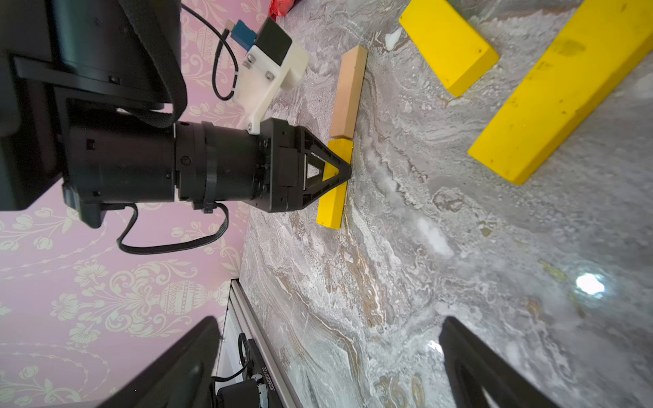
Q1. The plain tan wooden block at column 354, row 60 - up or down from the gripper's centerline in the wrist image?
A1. up

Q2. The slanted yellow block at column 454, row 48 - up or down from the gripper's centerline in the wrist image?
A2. up

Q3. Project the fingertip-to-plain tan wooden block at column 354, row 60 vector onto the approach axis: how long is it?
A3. 8.5 inches

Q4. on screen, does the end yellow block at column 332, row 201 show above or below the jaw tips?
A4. above

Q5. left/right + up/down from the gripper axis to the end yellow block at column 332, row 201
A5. right: 0.2 inches, down: 1.0 inches

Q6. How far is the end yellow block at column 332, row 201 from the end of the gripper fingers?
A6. 6.3 inches

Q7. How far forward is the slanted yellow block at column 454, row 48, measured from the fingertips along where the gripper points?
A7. 4.6 inches

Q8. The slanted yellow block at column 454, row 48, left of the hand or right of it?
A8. right

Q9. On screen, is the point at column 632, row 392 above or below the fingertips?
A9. below

